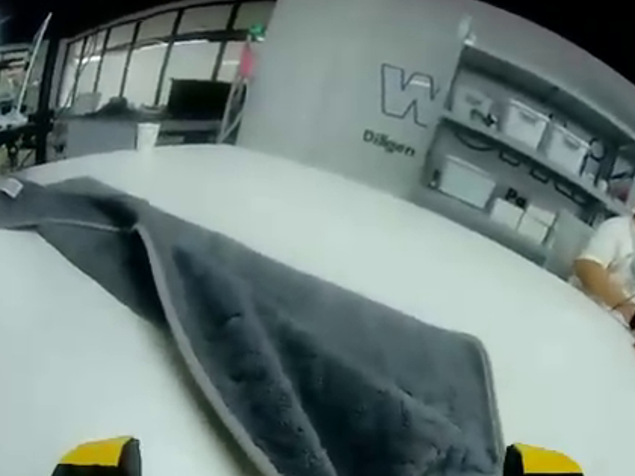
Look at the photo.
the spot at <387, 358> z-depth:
0.24 m
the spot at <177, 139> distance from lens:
2.52 m
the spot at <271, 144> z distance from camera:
2.88 m
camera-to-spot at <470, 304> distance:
0.42 m
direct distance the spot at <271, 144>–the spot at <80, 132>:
1.76 m
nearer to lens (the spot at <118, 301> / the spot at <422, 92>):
the spot at <118, 301>
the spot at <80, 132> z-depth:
2.11 m
